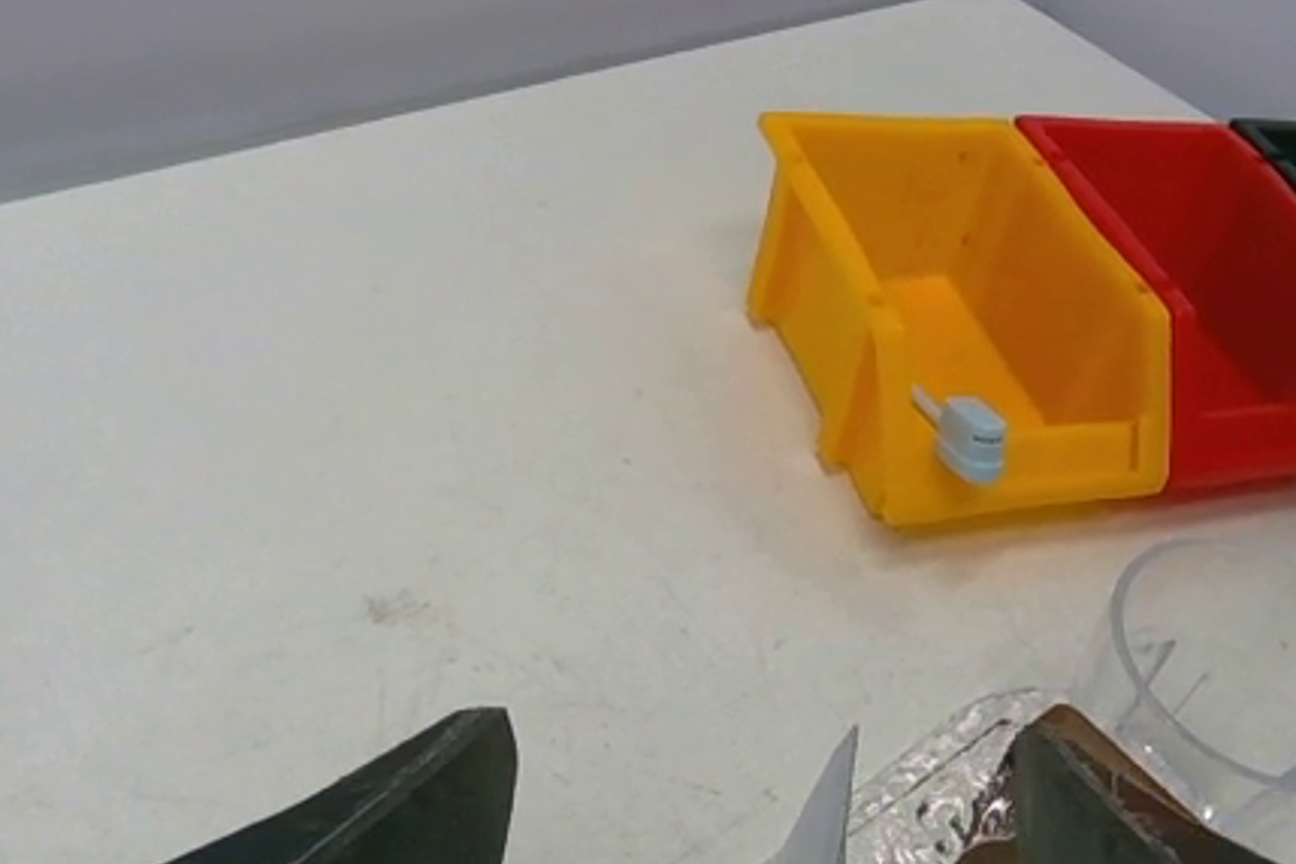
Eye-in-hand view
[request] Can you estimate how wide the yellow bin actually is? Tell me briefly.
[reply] The estimated width of the yellow bin is 17.1 cm.
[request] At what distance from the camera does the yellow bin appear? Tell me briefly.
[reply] The yellow bin is at a depth of 55.9 cm.
